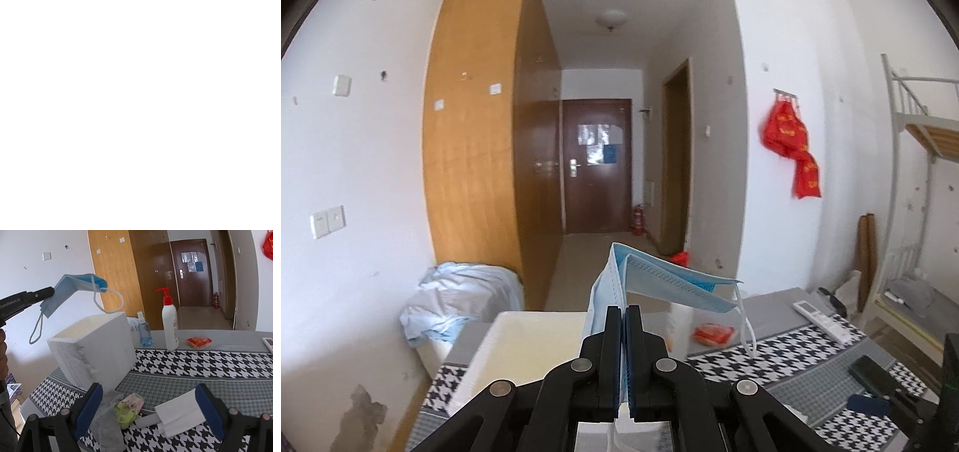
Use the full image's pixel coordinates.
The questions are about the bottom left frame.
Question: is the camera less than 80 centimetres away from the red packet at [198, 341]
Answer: Yep.

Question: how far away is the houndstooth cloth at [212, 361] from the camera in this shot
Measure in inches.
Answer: 12.5 inches or so.

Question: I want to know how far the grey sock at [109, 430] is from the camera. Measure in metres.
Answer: I'd estimate 0.182 metres.

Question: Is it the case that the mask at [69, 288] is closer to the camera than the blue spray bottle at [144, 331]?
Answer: Yep.

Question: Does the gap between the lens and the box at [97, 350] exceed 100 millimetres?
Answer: Yep.

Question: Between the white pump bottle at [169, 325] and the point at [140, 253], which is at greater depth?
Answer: It's the point at [140, 253].

